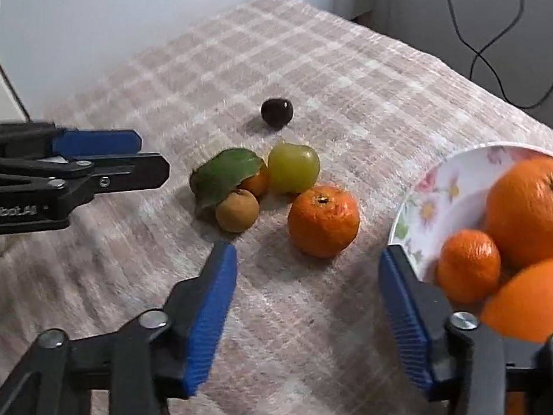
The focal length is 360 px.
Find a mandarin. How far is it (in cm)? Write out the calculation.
Pixel: (323, 219)
Edges: (295, 247), (350, 193)
Span in pixels = √((350 − 295)² + (247 − 193)²) = 77 px
Physical span ≈ 4.2 cm
Distance = focal length × physical span / span in pixels = 360 × 4.2 / 77 = 19.6 cm
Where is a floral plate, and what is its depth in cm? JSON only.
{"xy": [447, 194], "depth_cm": 19.3}
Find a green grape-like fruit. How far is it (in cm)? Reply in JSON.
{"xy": [294, 166], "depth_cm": 21.7}
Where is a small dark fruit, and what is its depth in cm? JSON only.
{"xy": [276, 113], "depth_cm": 26.2}
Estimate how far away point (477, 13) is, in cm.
48.4
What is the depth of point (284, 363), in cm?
15.6
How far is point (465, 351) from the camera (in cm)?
6.5
